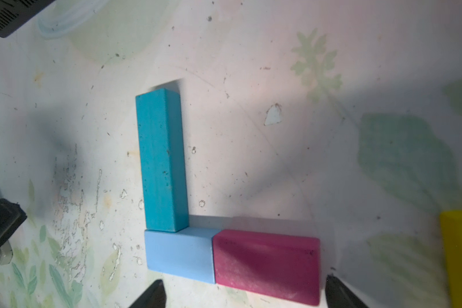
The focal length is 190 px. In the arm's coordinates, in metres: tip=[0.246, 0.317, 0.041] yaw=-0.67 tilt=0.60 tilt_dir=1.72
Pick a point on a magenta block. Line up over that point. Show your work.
Magenta block: at (266, 265)
Going straight down, the gripper lands at: (257, 270)
Gap right in the picture ≈ 0.005 m
Gap up in the picture ≈ 0.004 m
Picture right, in the arm's axes = (cos(yaw), sin(yaw)) = (cos(-0.67), sin(-0.67)) = (0.784, -0.621)
Picture up, in the arm's axes = (-sin(yaw), cos(yaw)) = (0.621, 0.784)
Move = gap right · picture right + gap up · picture up = 0.005 · (0.784, -0.621) + 0.004 · (0.621, 0.784) = (0.006, 0.000) m
Target = tip + move = (0.246, 0.317) + (0.006, 0.000) = (0.252, 0.317) m
Length of the move = √(0.006² + 0.000²) = 0.006 m
Lined up to begin with (within 0.02 m)? 0.006 < 0.02, so yes
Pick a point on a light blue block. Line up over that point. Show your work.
Light blue block: at (180, 254)
Going straight down, the gripper lands at: (257, 270)
Gap right in the picture ≈ -0.054 m
Gap up in the picture ≈ -0.002 m
Picture right, in the arm's axes = (cos(yaw), sin(yaw)) = (cos(-0.67), sin(-0.67)) = (0.784, -0.621)
Picture up, in the arm's axes = (-sin(yaw), cos(yaw)) = (0.621, 0.784)
Move = gap right · picture right + gap up · picture up = -0.054 · (0.784, -0.621) + (-0.002) · (0.621, 0.784) = (-0.044, 0.032) m
Target = tip + move = (0.246, 0.317) + (-0.044, 0.032) = (0.202, 0.349) m
Length of the move = √((-0.044)² + 0.032²) = 0.054 m
Lined up to begin with (within 0.02 m)? 0.054 ≥ 0.02, so no
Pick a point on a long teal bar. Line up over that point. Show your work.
Long teal bar: at (161, 160)
Going straight down, the gripper lands at: (257, 270)
Gap right in the picture ≈ -0.067 m
Gap up in the picture ≈ 0.055 m
Picture right, in the arm's axes = (cos(yaw), sin(yaw)) = (cos(-0.67), sin(-0.67)) = (0.784, -0.621)
Picture up, in the arm's axes = (-sin(yaw), cos(yaw)) = (0.621, 0.784)
Move = gap right · picture right + gap up · picture up = -0.067 · (0.784, -0.621) + 0.055 · (0.621, 0.784) = (-0.018, 0.085) m
Target = tip + move = (0.246, 0.317) + (-0.018, 0.085) = (0.228, 0.402) m
Length of the move = √((-0.018)² + 0.085²) = 0.087 m
Lined up to begin with (within 0.02 m)? 0.087 ≥ 0.02, so no
